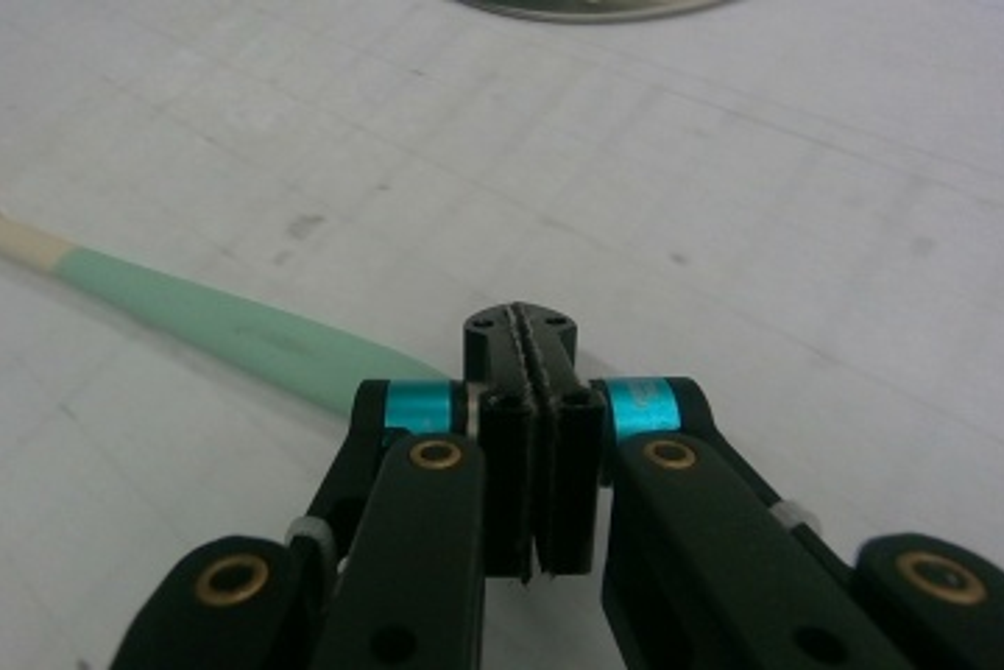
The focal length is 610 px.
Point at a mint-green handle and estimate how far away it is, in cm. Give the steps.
Pixel: (313, 358)
Edges: (234, 365), (256, 305)
Size in the image = √((256 - 234)² + (365 - 305)²) = 64 px
Actual size ≈ 1.4 cm
Distance = focal length × actual size / size in the image = 610 × 1.4 / 64 = 13.3 cm
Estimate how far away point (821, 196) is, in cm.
12.3
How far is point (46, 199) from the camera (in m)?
0.163
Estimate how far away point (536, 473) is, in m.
0.076
